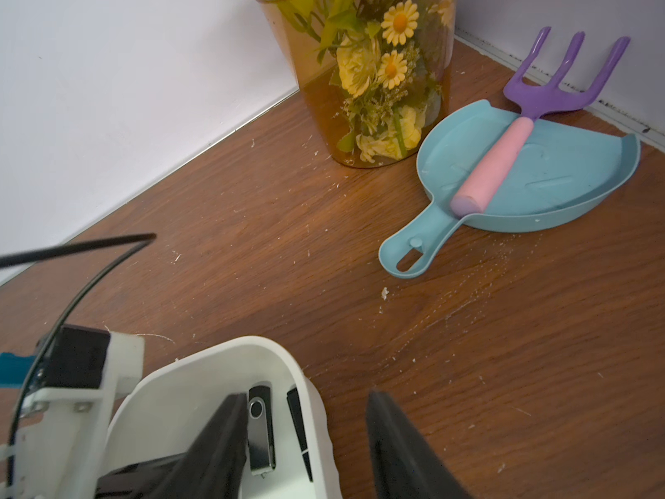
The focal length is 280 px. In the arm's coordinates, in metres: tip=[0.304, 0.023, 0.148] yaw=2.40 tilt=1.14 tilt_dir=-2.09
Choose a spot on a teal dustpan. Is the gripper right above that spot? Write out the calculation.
Teal dustpan: pixel (574, 163)
Where the gripper would land: (382, 441)
Error right in the picture ≈ 0.186 m
Error up in the picture ≈ 0.174 m
Picture right, in the arm's axes = (cos(yaw), sin(yaw)) = (cos(2.40), sin(2.40)) = (-0.737, 0.675)
Picture up, in the arm's axes = (-sin(yaw), cos(yaw)) = (-0.675, -0.737)
Move = error right * picture right + error up * picture up = 0.186 * (-0.737, 0.675) + 0.174 * (-0.675, -0.737) = (-0.255, -0.003) m
Target = tip + move = (0.304, 0.023) + (-0.255, -0.003) = (0.049, 0.020) m
Length of the move = sqrt((-0.255)^2 + (-0.003)^2) = 0.255 m
Lined up (within 0.02 m)? 0.255 >= 0.02, so no
